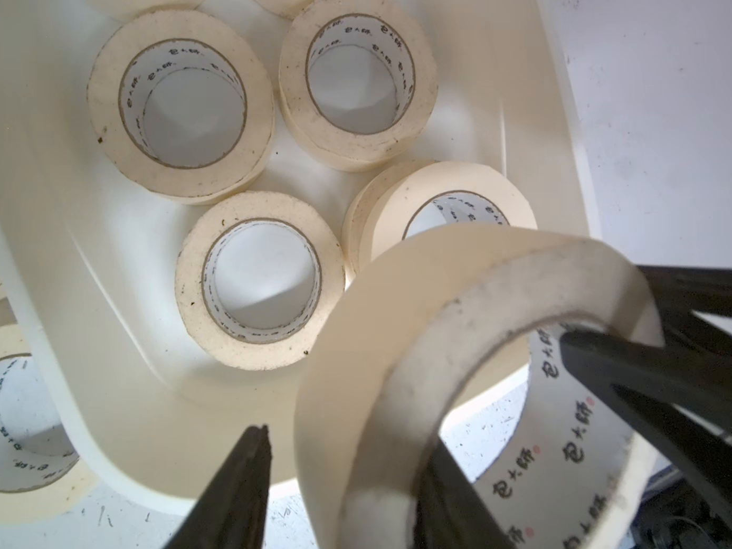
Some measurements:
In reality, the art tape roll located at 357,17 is 11.4 cm wide.
